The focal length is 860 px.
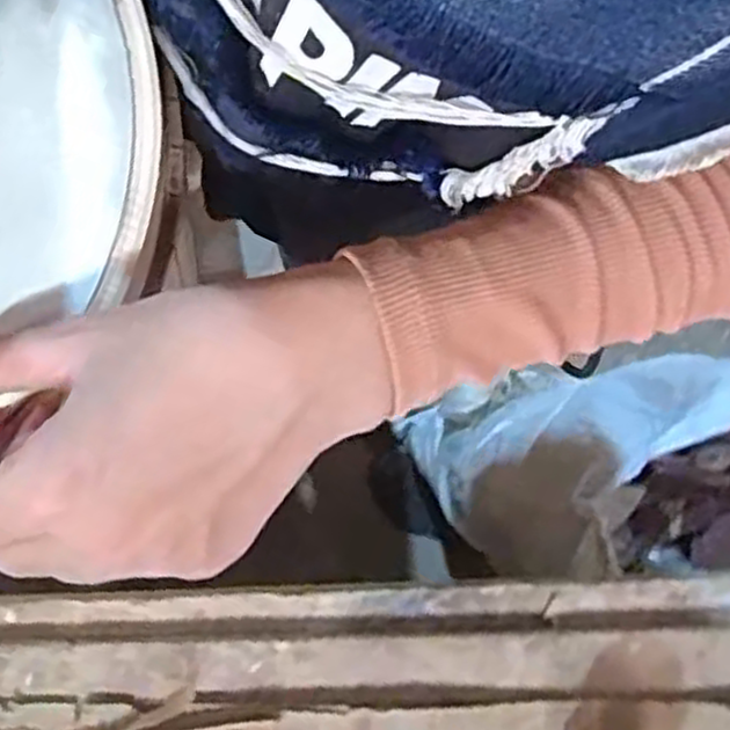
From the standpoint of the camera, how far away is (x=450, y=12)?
171 mm

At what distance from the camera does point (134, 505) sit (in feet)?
0.764

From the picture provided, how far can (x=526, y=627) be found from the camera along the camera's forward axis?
1.822ft

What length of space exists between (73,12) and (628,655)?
0.471m

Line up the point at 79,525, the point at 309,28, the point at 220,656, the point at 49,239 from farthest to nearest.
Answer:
the point at 220,656 → the point at 49,239 → the point at 79,525 → the point at 309,28

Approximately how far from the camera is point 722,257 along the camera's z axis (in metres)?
0.290

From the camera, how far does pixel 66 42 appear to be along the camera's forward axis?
0.289m

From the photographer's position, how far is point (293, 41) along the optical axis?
21.0cm

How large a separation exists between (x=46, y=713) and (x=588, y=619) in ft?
1.061

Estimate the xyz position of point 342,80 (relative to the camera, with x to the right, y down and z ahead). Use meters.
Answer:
(-0.006, -0.072, 0.214)

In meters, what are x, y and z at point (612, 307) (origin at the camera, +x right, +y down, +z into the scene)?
(0.075, -0.019, 0.282)

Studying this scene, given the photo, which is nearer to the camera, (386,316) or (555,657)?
(386,316)

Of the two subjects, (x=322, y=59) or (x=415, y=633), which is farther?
(x=415, y=633)

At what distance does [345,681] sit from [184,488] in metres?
0.329

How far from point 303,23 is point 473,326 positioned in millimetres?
101

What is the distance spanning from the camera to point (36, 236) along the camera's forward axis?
0.282m

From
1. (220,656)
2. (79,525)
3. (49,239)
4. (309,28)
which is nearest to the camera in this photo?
(309,28)

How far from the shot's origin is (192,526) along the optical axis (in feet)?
0.803

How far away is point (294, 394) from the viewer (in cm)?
24.4

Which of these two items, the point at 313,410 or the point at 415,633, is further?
the point at 415,633

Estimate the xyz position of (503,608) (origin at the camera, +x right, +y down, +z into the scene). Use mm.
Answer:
(81, 147, 563)

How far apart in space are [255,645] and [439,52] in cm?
41.8

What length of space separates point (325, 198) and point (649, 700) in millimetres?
366
